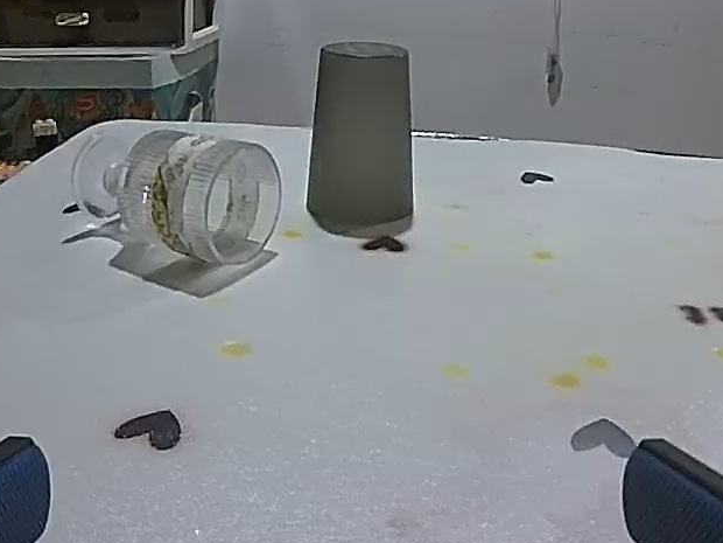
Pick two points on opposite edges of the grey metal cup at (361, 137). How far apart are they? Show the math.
Physical span: about 6.8 cm
Edge pixels: (311, 137), (411, 137)
Span in pixels = 411 - 311 = 100 px
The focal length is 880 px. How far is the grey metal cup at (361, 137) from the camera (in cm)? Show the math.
Distance from the camera = focal length * physical span / span in pixels = 880 * 6.8 / 100 = 59.8 cm
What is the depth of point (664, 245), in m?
0.565
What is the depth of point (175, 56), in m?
1.211
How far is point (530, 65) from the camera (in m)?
1.353
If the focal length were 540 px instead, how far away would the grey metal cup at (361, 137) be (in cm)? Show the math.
Distance from the camera = focal length * physical span / span in pixels = 540 * 6.8 / 100 = 36.7 cm
